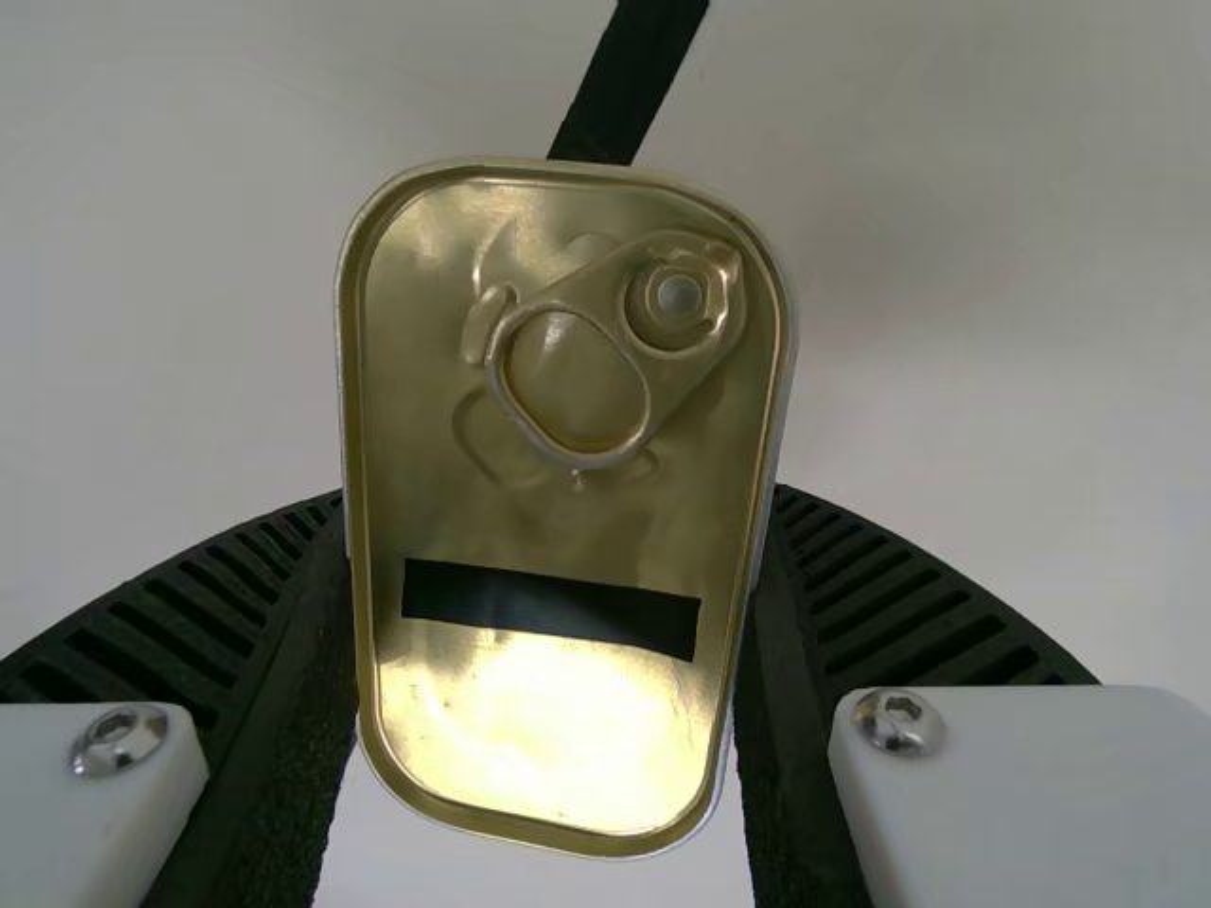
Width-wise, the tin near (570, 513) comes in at 53 mm.
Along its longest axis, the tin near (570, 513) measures 90 mm.
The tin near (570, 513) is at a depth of 93 mm.
